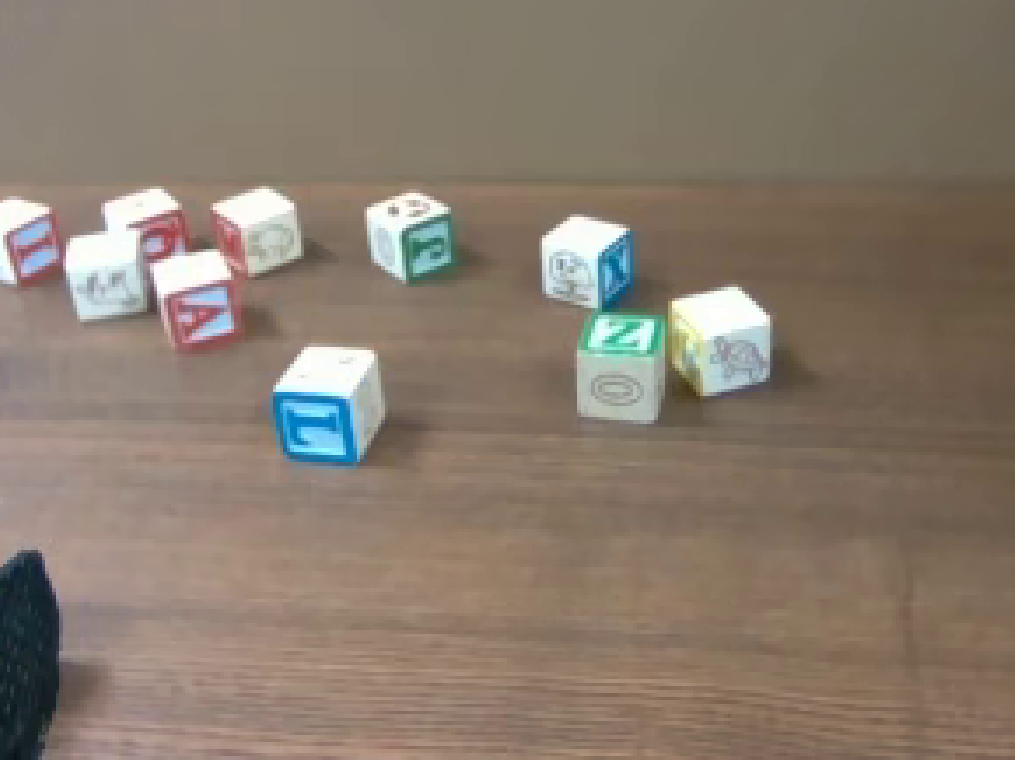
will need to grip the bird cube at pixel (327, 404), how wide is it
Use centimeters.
Just about 3.9 cm.
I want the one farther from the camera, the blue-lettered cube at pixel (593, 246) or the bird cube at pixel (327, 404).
Looks like the blue-lettered cube.
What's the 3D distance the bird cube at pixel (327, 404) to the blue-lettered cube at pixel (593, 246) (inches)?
I'd say 5.8 in.
